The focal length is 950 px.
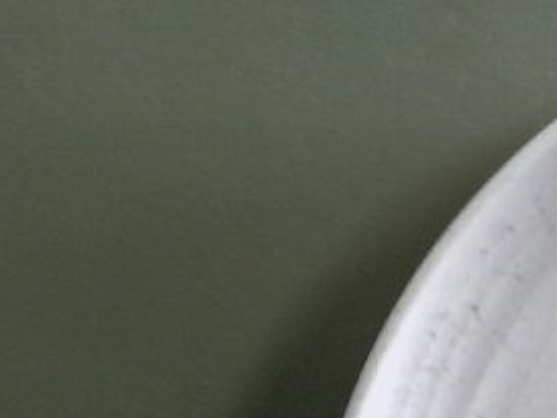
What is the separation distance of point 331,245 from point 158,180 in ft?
0.123

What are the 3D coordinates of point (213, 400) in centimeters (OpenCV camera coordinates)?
(-1.3, 3.9, 19.8)

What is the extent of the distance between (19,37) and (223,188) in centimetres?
4.9

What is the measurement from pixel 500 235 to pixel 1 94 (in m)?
0.100

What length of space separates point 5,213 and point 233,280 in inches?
1.84

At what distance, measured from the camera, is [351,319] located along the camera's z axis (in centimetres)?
19.7

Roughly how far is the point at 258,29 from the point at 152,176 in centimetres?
3.6

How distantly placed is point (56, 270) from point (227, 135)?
0.043 meters

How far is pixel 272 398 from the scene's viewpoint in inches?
7.83

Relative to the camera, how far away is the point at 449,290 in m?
0.179

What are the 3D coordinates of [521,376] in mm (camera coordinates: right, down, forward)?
(50, 34, 195)

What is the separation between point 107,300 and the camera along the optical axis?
0.634ft

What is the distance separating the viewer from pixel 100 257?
19.2 cm

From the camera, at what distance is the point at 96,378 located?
0.642 feet

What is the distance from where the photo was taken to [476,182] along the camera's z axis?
0.194 m

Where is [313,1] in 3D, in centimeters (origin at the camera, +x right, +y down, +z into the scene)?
(0.7, -4.1, 18.5)

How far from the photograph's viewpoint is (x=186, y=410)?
198 mm

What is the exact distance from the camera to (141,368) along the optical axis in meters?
0.196
